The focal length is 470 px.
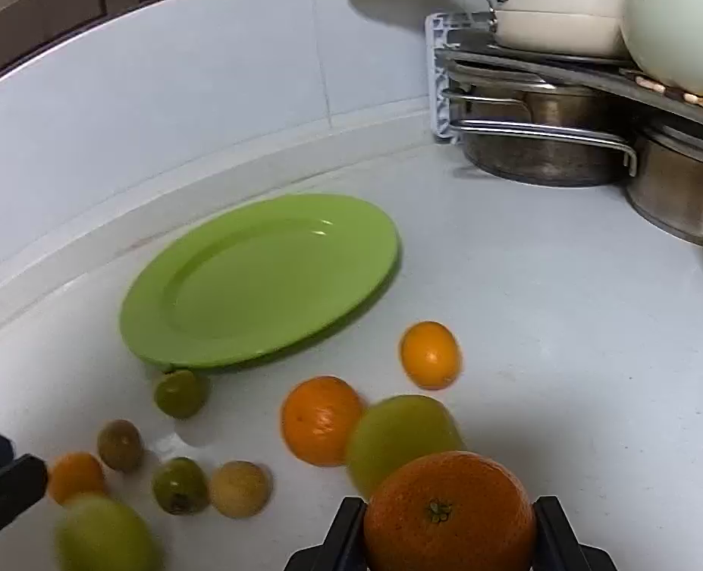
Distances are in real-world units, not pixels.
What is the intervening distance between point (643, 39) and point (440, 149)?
12.20 inches

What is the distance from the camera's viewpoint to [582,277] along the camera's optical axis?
301 millimetres

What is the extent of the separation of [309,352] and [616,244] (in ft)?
0.82

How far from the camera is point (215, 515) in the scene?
0.659 feet

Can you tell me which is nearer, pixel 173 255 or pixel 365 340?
pixel 365 340

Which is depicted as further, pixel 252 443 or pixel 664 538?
pixel 252 443

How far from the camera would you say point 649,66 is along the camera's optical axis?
270 millimetres

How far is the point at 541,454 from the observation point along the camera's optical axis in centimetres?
19.4

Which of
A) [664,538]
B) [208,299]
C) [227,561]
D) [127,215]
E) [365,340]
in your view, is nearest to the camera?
[664,538]

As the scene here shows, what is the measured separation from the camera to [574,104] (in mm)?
372

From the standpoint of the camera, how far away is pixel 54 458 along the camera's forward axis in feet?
0.84

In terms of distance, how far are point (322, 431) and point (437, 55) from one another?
1.488ft

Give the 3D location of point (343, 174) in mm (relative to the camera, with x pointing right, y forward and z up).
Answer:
(-13, 527, 127)

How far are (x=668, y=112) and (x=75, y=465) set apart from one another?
0.49 metres

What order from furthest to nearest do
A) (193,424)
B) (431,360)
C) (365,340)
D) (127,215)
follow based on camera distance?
(127,215) → (365,340) → (193,424) → (431,360)

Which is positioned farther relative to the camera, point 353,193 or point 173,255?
point 353,193

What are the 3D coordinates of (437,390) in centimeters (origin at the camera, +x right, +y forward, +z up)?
(4.5, 23.9, -5.5)

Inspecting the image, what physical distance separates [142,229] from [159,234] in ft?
0.07

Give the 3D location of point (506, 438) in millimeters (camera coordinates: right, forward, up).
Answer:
(73, 206, -73)

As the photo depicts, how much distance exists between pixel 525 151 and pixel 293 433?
1.149 ft

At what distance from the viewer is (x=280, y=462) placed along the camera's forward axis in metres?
0.22

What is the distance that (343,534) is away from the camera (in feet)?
0.30

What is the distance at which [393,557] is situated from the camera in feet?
0.29
